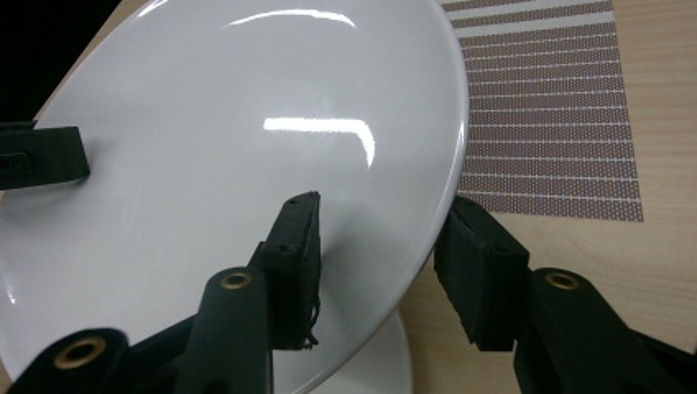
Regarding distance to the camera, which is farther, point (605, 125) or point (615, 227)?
point (605, 125)

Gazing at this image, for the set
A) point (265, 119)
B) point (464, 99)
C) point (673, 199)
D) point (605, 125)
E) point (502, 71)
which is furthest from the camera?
point (502, 71)

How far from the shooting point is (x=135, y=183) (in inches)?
6.10

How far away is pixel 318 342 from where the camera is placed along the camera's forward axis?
0.275ft

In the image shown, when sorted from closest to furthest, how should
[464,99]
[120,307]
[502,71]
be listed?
[464,99]
[120,307]
[502,71]

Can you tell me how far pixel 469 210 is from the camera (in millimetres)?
88

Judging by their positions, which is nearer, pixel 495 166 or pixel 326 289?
pixel 326 289

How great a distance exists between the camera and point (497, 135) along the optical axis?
23.5 cm

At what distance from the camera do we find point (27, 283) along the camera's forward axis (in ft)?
0.439

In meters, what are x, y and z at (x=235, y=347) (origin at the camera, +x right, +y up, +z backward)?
(-0.016, -0.022, -0.053)

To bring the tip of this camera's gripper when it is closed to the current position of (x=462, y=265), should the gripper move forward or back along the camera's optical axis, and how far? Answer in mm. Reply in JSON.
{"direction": "back", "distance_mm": 32}

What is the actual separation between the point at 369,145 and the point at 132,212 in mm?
104

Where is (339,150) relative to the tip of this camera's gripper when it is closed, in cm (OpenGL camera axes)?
(-1.2, 2.4, -0.8)

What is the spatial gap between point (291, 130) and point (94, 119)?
0.350 feet

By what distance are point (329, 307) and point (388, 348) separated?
10.9 cm

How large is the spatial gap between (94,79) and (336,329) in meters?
0.174

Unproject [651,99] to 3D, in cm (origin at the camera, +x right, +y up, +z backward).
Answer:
(18.5, 6.0, -21.5)

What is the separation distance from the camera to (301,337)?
0.075 metres

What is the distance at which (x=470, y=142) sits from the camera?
0.238 metres

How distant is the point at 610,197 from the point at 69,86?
288 millimetres

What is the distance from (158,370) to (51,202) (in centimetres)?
14.1

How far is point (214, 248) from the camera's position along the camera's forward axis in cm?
12.6

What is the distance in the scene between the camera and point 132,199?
0.493 feet

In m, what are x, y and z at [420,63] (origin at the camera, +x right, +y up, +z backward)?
(0.021, 0.039, -0.104)

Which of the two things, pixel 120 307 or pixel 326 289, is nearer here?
pixel 326 289

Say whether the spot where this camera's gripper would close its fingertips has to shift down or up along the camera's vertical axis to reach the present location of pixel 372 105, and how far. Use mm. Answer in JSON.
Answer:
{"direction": "up", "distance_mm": 38}

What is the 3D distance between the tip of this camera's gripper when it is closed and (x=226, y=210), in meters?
0.057
